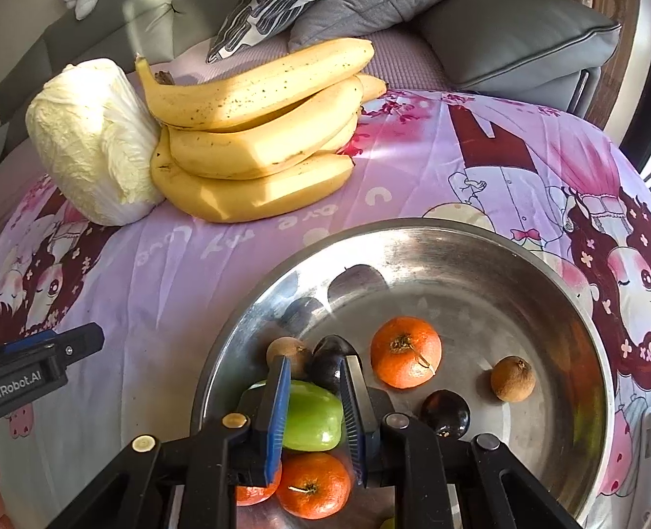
Q: Tell which is farther away: point (x=284, y=297) or point (x=545, y=188).
A: point (x=545, y=188)
Q: Tell which is farther away: point (x=286, y=139) or point (x=209, y=417).
A: point (x=286, y=139)
Q: Is point (x=313, y=364) less than 30cm from the camera? Yes or no?
A: Yes.
Q: Estimate how far from the lens point (x=239, y=390) is. Answer in cm.
A: 15.0
Q: How far from the camera would you say point (x=562, y=309) is, in cm?
A: 13.4
